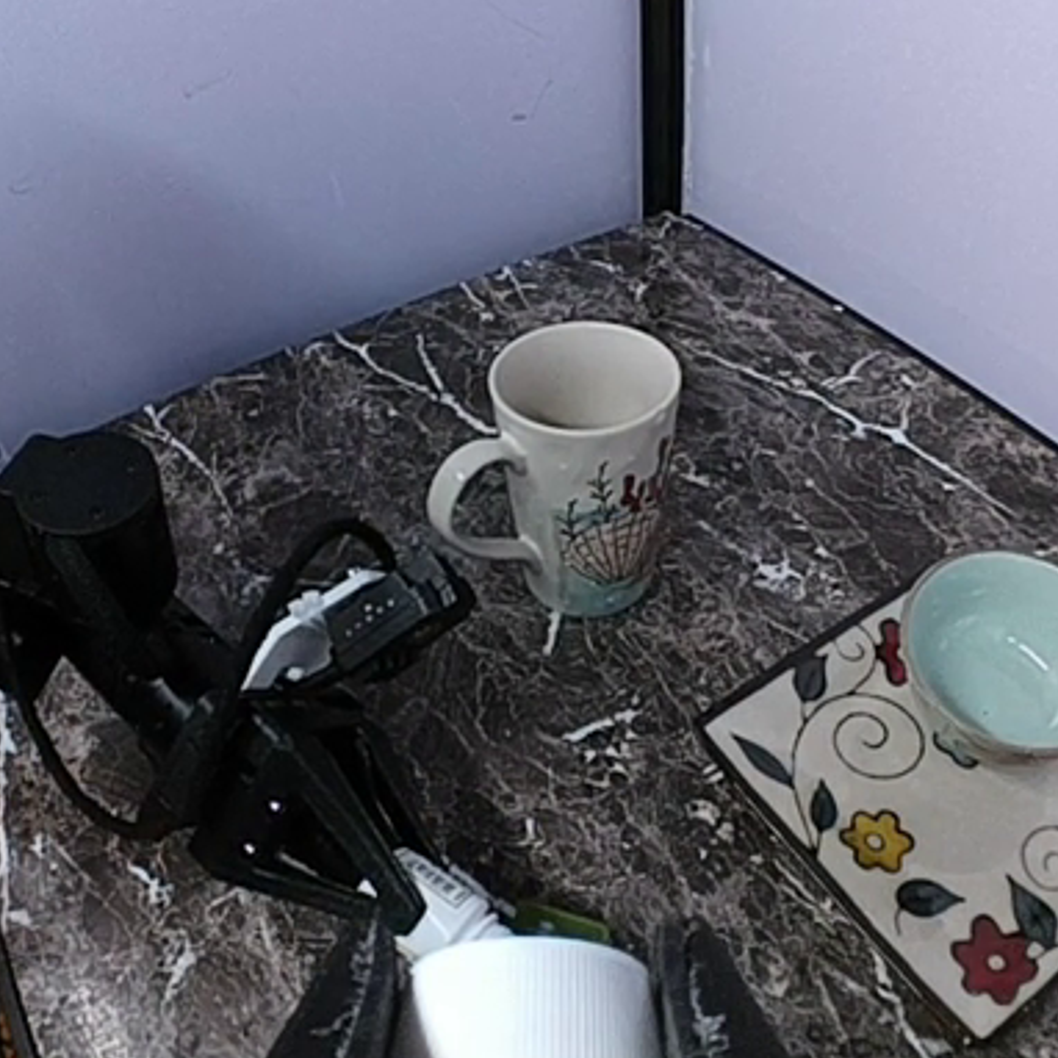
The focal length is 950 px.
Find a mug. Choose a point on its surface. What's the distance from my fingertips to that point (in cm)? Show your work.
Where the fingertips would meet: at (526, 963), depth: about 9.4 cm
Mug: at (583, 394), depth: about 48.9 cm
Forward = object depth - fingertip depth = 48.9 - 9.4 = 39.5 cm
Right of the fingertips: about 3.1 cm
Down from the fingertips: about -9.7 cm
Distance = sqrt(forward^2 + right^2 + down^2) = sqrt(39.5^2 + 3.1^2 + (-9.7)^2) = 40.8 cm
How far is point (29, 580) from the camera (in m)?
0.347
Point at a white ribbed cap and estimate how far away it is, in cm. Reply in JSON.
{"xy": [527, 1039], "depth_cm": 7.2}
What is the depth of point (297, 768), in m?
0.317
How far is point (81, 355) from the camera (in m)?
0.695
